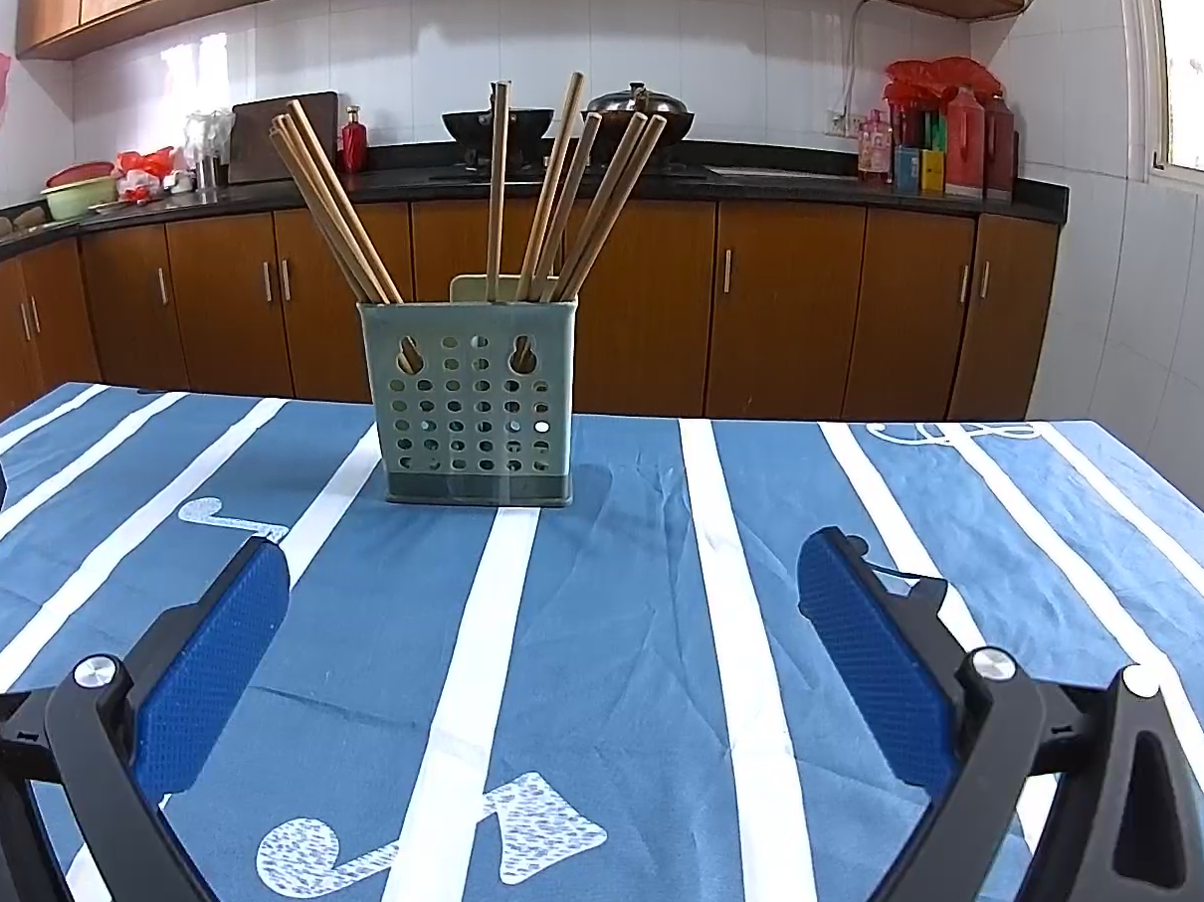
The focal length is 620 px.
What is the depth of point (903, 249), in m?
1.45
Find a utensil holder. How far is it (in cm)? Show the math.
Position in the image: (477, 427)
Opposite edges: (463, 504), (468, 276)
Size in pixels = √((468 − 463)² + (504 − 276)²) = 228 px
Actual size ≈ 15.7 cm
Depth = focal length × actual size / size in pixels = 620 × 15.7 / 228 = 42.7 cm
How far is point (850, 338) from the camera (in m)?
1.55
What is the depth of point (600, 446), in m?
0.50
